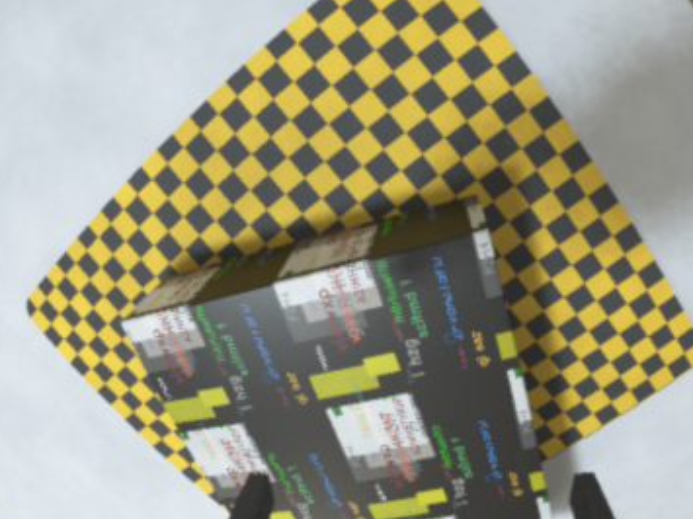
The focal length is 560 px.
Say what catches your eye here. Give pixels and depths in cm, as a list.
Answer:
- box (362,408): 25.6 cm

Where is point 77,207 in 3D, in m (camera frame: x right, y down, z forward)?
(-0.160, -0.029, 0.306)

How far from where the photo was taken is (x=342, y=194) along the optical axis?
0.28m

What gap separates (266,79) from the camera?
26.3 cm

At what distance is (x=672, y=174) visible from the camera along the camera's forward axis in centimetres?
25.1

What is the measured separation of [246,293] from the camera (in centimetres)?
24.2

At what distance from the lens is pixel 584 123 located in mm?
249

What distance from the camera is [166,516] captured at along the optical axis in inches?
15.52

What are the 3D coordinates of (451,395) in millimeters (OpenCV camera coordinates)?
(47, 62, 247)

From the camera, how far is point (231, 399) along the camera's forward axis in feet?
0.87

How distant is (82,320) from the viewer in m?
0.33
